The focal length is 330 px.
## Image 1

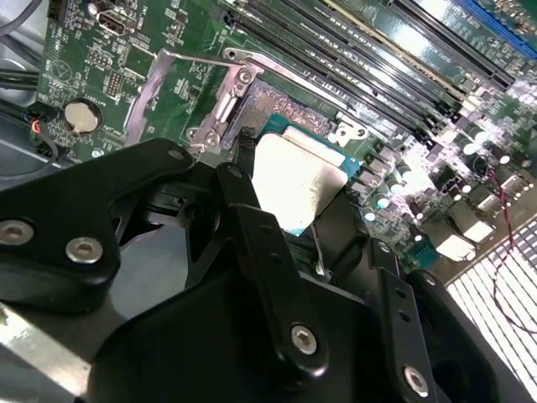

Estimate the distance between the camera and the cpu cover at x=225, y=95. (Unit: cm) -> 19.8 cm
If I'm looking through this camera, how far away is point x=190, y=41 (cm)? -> 18.6 cm
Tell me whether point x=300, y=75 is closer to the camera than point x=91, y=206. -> no
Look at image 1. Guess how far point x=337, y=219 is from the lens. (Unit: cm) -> 14.4 cm
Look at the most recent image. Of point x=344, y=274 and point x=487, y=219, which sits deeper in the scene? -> point x=487, y=219
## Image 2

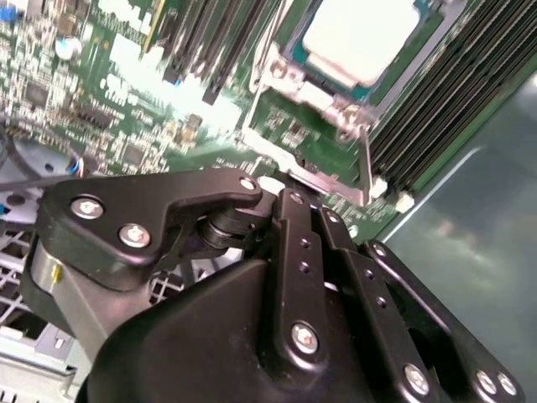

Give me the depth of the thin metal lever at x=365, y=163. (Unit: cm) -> 18.9 cm
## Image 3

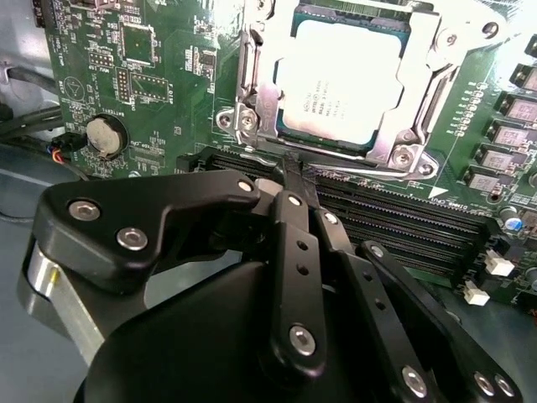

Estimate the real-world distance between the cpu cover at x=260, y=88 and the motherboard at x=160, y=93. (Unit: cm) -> 5.4 cm
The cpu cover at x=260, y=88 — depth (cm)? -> 14.0 cm
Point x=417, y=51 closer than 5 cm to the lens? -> no
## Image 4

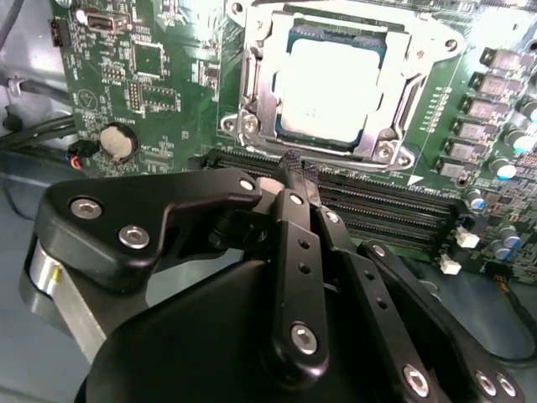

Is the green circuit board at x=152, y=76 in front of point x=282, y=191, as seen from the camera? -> no
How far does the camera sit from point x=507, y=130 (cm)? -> 15.4 cm
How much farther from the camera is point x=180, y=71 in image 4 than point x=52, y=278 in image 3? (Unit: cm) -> 9.8 cm
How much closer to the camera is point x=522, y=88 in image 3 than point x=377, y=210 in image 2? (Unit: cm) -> 9.9 cm
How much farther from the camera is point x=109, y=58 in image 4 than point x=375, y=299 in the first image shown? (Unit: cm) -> 8.5 cm
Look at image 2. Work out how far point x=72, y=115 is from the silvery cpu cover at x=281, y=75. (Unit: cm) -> 11.9 cm
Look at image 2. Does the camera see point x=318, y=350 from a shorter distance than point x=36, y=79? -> yes
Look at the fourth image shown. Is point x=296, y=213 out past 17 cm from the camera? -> no
